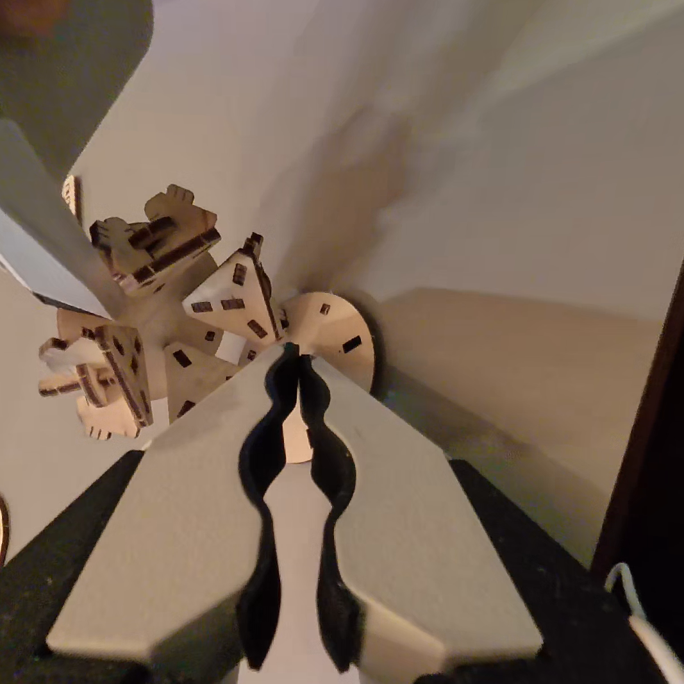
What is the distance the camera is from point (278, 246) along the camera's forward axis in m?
0.186

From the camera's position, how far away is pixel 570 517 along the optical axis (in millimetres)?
110

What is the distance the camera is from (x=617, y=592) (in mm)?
103

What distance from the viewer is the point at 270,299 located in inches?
5.95

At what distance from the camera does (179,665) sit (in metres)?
0.058

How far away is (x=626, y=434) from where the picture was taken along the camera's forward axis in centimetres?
11.0

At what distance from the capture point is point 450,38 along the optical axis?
17.1cm

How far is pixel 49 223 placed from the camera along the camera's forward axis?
103mm

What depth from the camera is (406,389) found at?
142 millimetres
